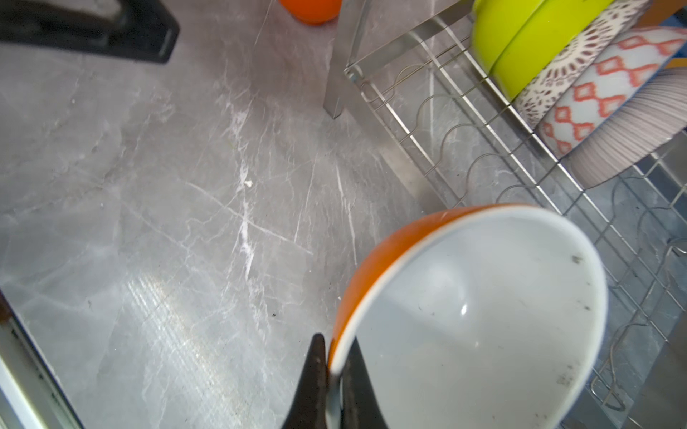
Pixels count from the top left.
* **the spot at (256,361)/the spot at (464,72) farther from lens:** the spot at (464,72)
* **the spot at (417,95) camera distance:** 30cm
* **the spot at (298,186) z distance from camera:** 25cm
